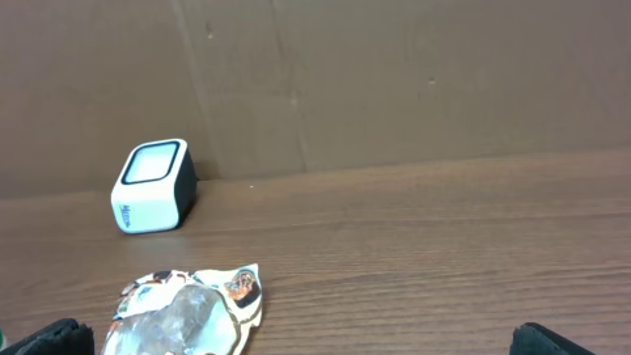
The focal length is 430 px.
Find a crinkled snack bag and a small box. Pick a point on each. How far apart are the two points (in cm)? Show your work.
Crinkled snack bag: pixel (186, 318), depth ≈ 35.1 cm
Small box: pixel (153, 190), depth ≈ 54.6 cm
Gap across the image ≈ 14.4 cm
Depth gap = 54.6 - 35.1 = 19.5 cm
Total distance = sqrt(gap across the image^2 + depth gap^2) = sqrt(14.4^2 + 19.5^2) = 24.2 cm
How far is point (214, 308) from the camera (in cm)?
36.2
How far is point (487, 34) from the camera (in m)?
0.527
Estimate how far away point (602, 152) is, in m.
0.541
